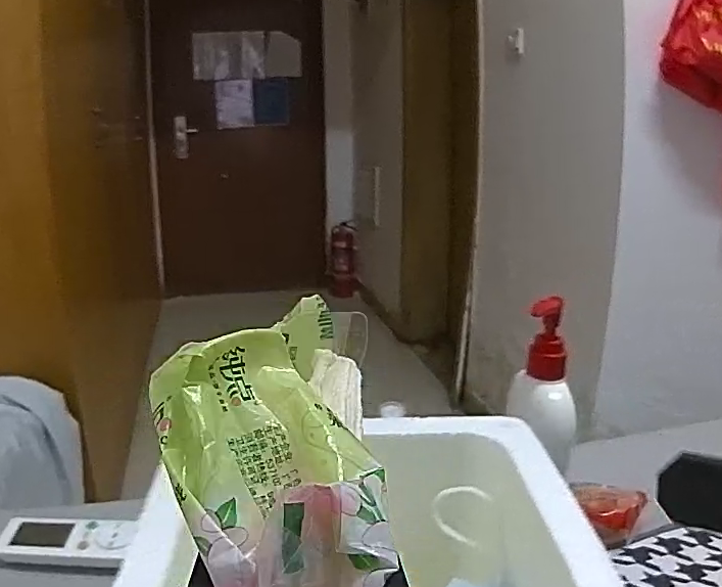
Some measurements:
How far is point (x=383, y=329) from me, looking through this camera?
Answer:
3.260 meters
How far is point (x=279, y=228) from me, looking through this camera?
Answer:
3.896 meters
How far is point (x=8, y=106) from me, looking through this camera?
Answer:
1.131 meters
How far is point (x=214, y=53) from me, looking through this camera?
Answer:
3.534 meters
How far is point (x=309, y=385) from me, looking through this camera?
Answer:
0.128 meters
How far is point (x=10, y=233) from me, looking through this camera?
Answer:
1.199 meters
